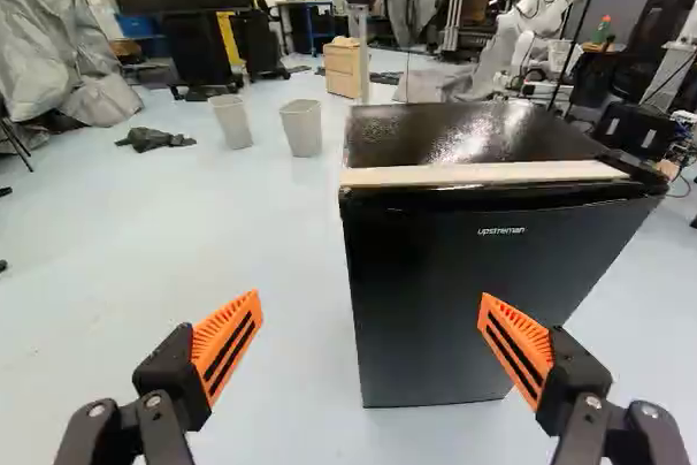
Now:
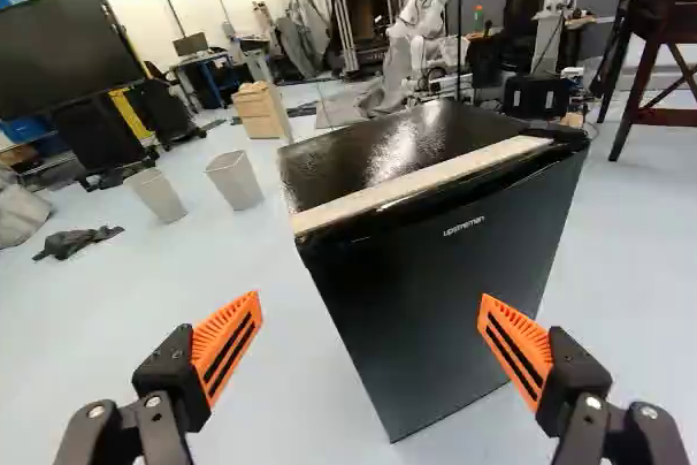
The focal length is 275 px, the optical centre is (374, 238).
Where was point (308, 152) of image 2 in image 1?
[378, 117]
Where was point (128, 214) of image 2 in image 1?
[203, 130]
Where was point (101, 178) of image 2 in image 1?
[189, 91]
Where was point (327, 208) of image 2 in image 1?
[377, 172]
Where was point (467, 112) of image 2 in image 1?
[552, 123]
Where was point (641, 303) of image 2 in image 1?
[662, 379]
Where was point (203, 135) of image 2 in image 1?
[287, 76]
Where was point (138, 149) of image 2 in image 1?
[227, 73]
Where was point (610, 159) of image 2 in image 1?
[692, 225]
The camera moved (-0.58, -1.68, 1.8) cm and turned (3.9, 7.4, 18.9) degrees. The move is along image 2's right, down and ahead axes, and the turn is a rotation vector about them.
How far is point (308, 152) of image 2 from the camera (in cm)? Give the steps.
Same point in image 1: (378, 117)
Lens distortion: small
Corrected for the turn = (378, 117) rotated by (-3.9, -7.4, -18.9) degrees = (307, 148)
Shift in y = 148 − 152 = -4 px, too small to triangulate
Depth by eye ≈ 59.4 cm
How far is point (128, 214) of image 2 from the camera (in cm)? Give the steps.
Same point in image 1: (203, 130)
Lens distortion: small
Corrected for the turn = (203, 130) rotated by (-3.9, -7.4, -18.9) degrees = (127, 213)
Shift in x = 127 − 128 = -1 px, too small to triangulate
Depth by eye ≈ 258.0 cm
